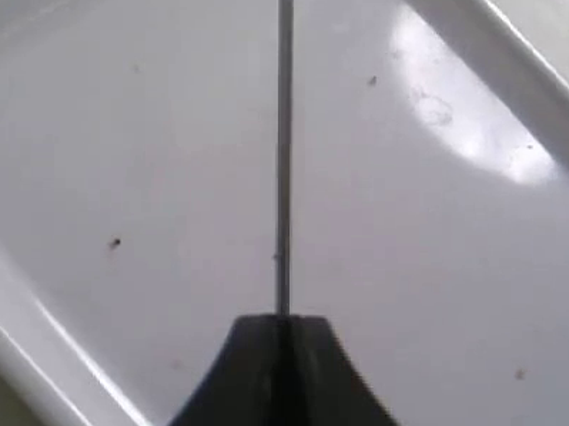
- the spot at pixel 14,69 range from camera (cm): 19.0
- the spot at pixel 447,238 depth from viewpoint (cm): 22.1
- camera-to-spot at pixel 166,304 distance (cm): 18.5
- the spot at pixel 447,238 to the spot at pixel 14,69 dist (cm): 13.6
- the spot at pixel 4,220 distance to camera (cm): 17.8
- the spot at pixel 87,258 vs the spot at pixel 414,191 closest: spot at pixel 87,258
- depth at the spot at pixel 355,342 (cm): 20.0
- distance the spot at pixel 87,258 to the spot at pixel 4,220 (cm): 2.2
